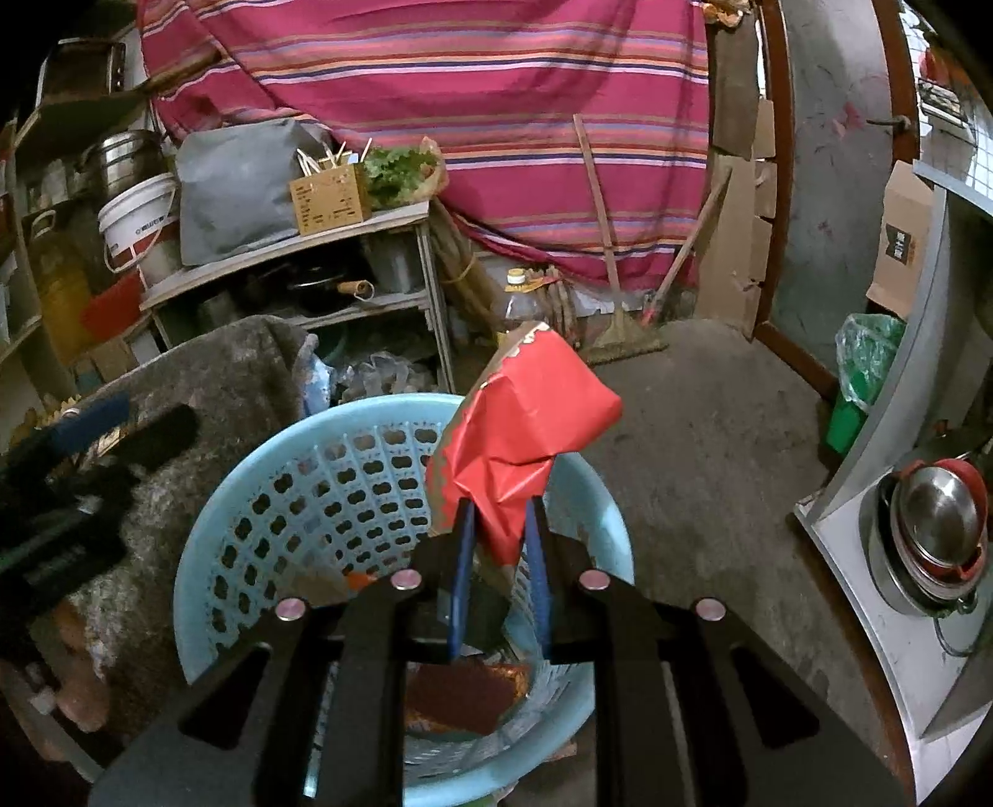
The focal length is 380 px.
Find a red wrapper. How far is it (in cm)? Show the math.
Location: (535, 405)
Edge pixels: (459, 406), (551, 470)
Apparent span = sqrt((551 - 459)**2 + (470 - 406)**2) = 112 px
True span ~ 3.7 cm
Distance = focal length * true span / apparent span = 380 * 3.7 / 112 = 12.6 cm
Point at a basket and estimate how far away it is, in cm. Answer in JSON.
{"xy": [332, 497], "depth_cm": 27.3}
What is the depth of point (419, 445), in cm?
27.5
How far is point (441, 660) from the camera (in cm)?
6.1
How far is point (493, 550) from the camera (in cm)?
11.5
